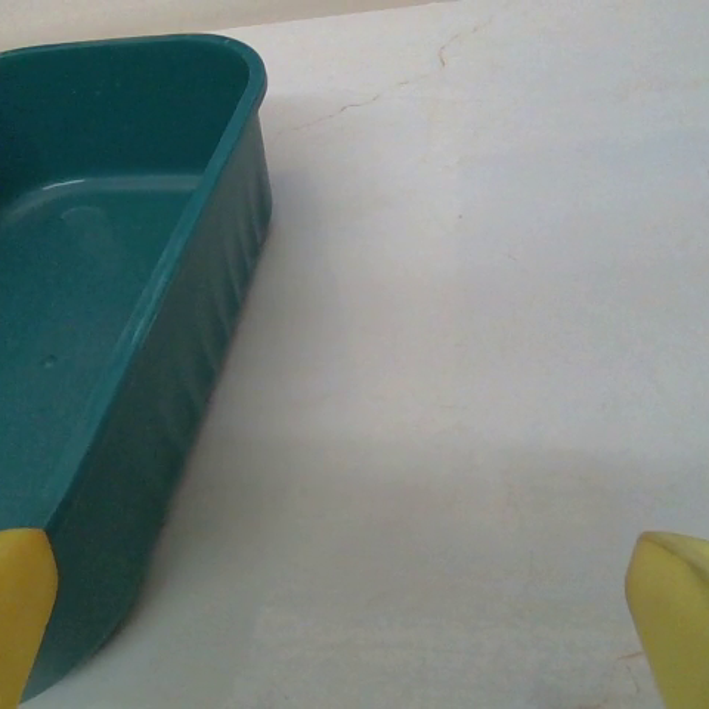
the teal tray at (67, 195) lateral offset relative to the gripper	left 13 cm
